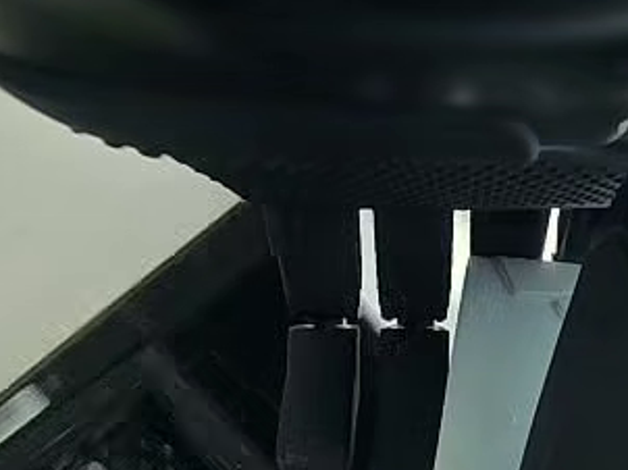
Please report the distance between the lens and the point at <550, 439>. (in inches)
About 2.6 inches from the camera.
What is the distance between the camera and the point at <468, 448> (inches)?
About 4.3 inches.
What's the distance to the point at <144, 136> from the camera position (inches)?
2.7 inches or so.
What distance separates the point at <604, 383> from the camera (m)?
Estimated at 0.058 meters.
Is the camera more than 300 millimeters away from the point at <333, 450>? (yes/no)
no
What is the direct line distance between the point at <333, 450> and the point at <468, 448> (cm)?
About 4.0 centimeters, straight-line.
